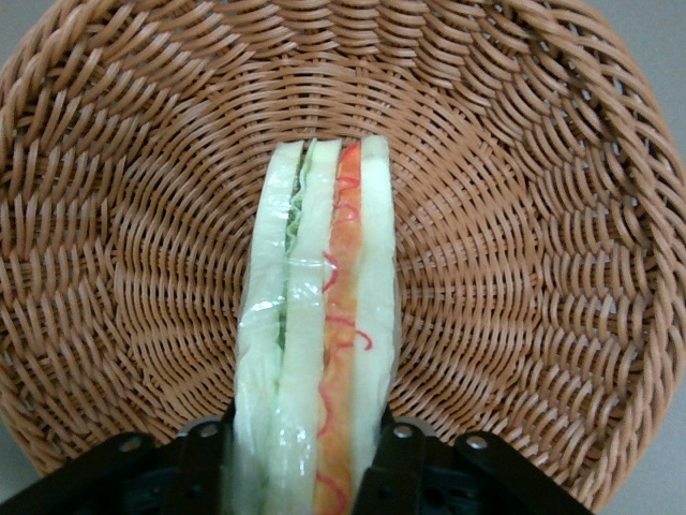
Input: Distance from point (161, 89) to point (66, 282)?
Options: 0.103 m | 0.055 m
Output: 0.103 m
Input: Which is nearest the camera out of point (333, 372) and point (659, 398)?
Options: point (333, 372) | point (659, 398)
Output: point (333, 372)
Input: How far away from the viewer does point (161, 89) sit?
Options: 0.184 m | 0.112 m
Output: 0.184 m
